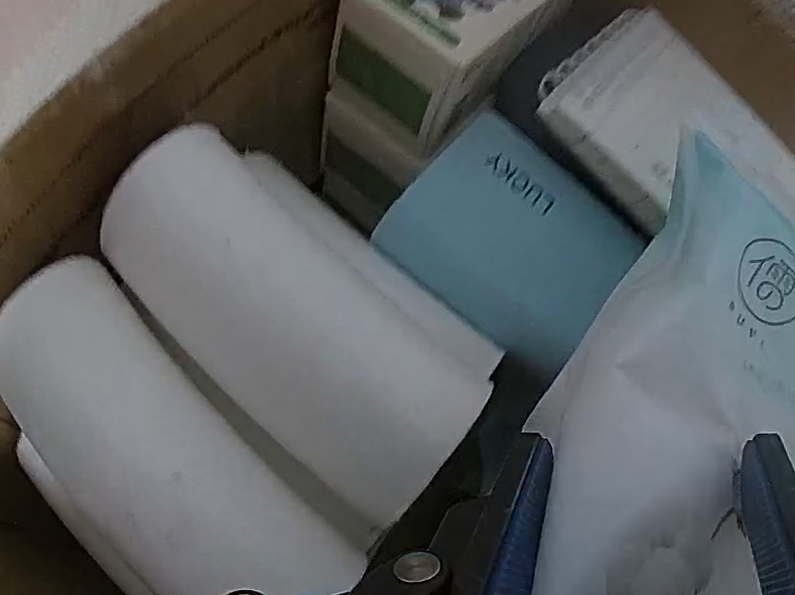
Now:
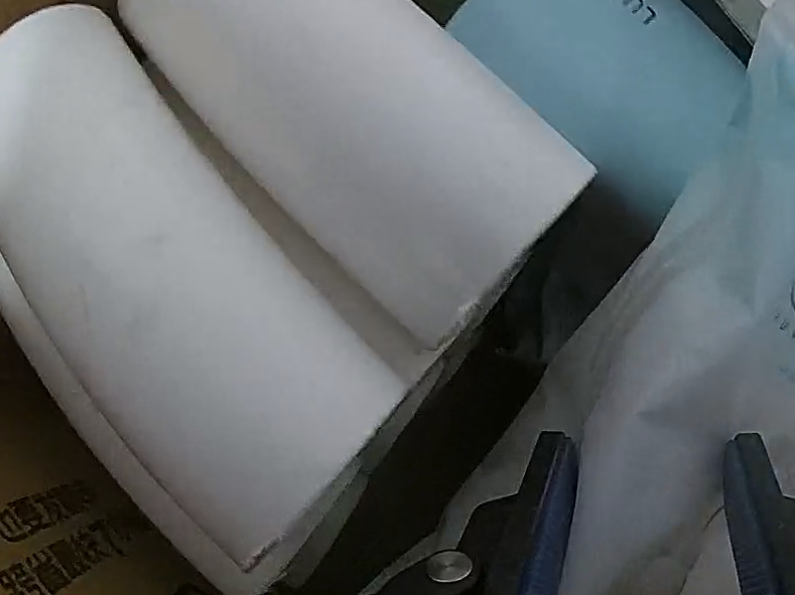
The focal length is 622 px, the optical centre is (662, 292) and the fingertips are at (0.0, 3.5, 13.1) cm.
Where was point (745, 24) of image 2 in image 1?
[632, 206]
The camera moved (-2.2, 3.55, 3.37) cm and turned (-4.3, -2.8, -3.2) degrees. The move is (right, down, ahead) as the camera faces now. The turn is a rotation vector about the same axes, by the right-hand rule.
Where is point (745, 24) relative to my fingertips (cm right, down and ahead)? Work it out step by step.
In image 1: (632, 206)
Lens distortion: too large to triangulate
Estimated depth ≈ 17.5 cm
Right of the camera ≈ 2.5 cm
Down from the camera ≈ -8.1 cm
Offset = (right, down, depth) − fingertips = (2.5, -8.1, 17.5) − (0.0, 3.5, 13.1) = (2.5, -11.6, 4.4) cm
Between the fingers? no
